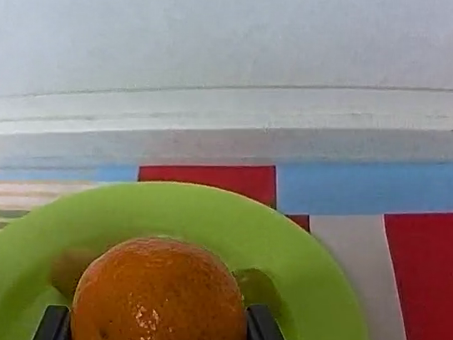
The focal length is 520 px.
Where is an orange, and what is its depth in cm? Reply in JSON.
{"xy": [156, 312], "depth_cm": 10.0}
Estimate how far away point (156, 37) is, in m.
0.290
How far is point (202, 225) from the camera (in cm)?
28.5
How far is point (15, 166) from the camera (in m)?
0.345
